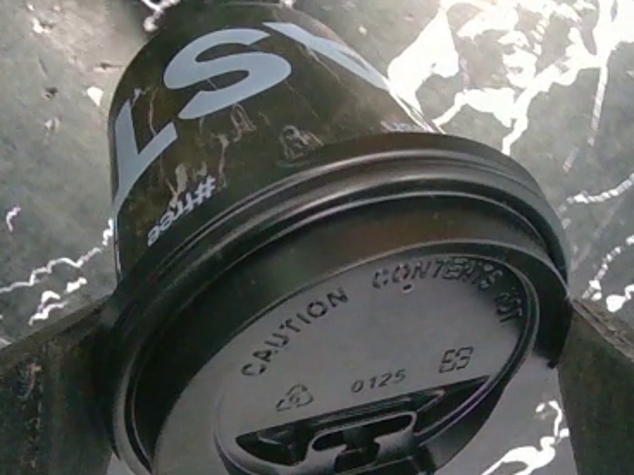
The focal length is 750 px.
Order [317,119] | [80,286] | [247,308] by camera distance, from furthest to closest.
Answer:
[80,286] → [317,119] → [247,308]

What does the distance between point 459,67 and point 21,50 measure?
137 mm

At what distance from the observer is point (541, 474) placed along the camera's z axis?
1.187 feet

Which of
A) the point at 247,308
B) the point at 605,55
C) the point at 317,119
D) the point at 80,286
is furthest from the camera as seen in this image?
the point at 80,286

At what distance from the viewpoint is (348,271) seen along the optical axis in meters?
0.107

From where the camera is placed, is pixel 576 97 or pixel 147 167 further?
pixel 576 97

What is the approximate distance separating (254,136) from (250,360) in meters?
0.038

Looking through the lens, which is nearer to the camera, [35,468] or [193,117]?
[35,468]

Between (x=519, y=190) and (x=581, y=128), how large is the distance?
16.1 cm

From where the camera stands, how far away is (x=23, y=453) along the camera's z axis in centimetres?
10.6

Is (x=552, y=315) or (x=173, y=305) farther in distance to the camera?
(x=552, y=315)

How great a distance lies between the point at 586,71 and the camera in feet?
0.829

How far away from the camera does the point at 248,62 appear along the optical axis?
14.7 centimetres

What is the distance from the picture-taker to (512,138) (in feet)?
0.865

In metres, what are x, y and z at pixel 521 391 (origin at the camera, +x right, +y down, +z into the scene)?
(0.040, 0.030, 0.143)

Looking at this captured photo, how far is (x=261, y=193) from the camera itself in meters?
0.110

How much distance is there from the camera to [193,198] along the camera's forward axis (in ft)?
0.401

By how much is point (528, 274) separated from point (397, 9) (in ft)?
0.454

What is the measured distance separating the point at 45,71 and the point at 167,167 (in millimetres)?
122

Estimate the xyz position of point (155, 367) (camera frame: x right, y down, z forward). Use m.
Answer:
(-0.024, 0.019, 0.114)

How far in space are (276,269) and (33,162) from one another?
0.552 ft

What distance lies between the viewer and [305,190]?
0.109 metres

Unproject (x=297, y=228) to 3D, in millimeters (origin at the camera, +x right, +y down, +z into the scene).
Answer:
(-3, -1, 109)
